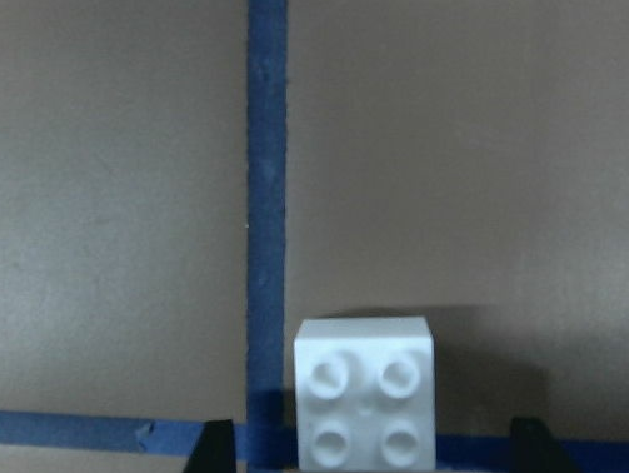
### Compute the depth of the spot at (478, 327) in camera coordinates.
The depth is 6.0 inches.

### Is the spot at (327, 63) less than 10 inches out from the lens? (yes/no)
yes

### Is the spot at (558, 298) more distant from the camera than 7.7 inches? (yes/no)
no

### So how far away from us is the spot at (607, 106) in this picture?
Somewhere near 5.7 inches.

